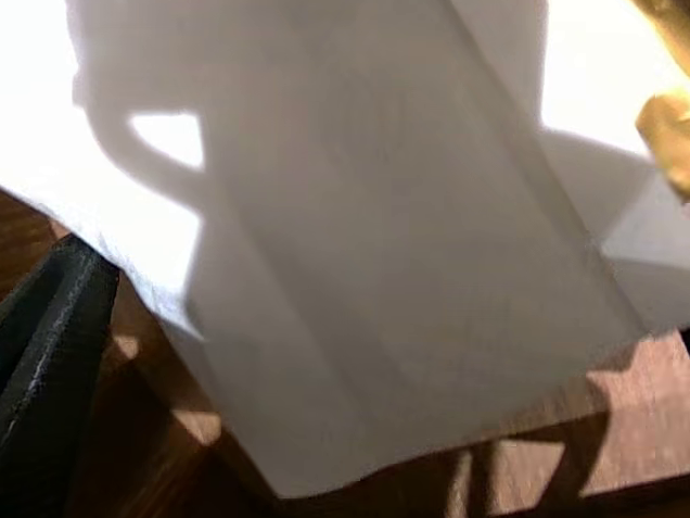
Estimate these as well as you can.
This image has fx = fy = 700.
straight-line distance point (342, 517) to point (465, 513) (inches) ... 1.4
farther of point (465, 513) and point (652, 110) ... point (465, 513)
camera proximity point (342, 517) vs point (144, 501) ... point (144, 501)
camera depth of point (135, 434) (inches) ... 7.1
